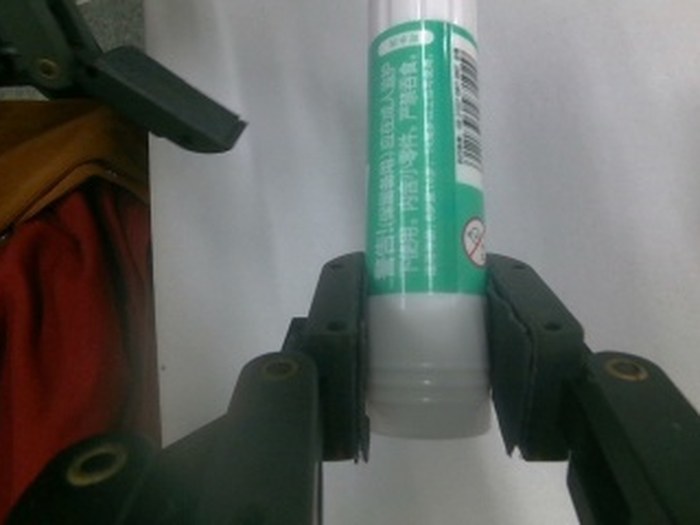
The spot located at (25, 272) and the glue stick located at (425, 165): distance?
Straight line: 28.4 cm.
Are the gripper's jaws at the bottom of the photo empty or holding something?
Holding something
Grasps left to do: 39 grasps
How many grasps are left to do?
39 grasps
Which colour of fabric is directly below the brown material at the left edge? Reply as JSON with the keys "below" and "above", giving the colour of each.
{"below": "red", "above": "brown"}
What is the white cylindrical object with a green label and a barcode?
A glue stick
